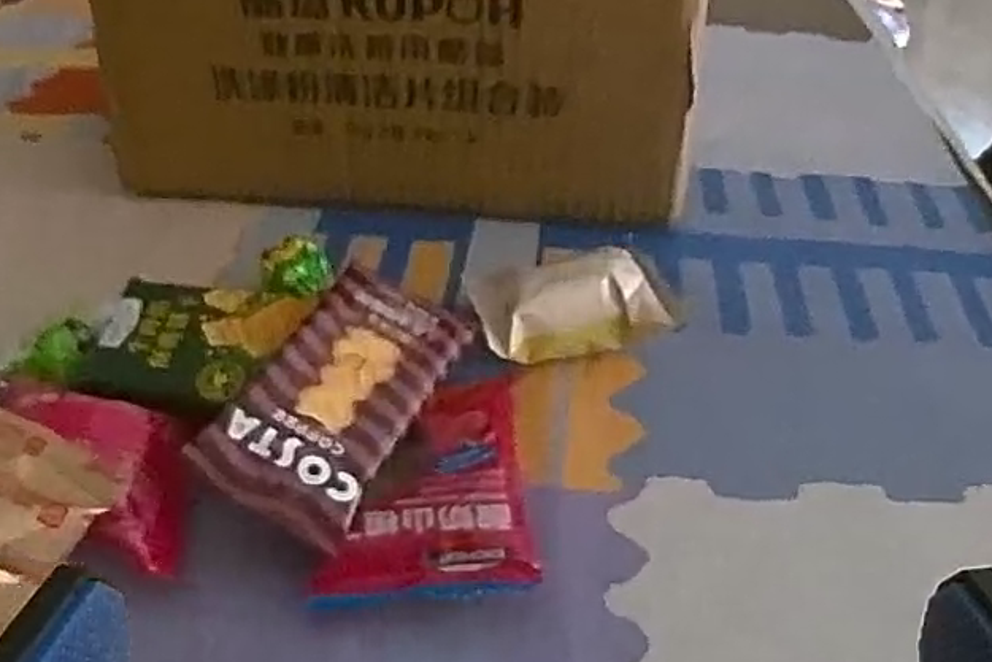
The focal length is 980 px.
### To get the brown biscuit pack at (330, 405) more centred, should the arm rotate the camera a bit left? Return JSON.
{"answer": "yes"}

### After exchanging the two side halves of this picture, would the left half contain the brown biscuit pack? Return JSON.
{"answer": "no"}

